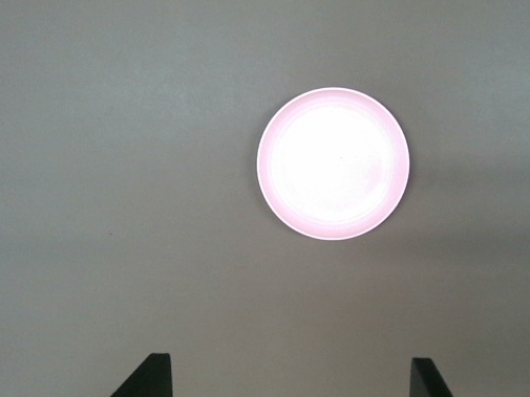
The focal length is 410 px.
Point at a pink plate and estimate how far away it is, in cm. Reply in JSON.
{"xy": [333, 154], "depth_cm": 54.8}
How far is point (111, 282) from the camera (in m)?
0.609
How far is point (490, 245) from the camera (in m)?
0.580
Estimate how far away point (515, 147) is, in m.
0.546
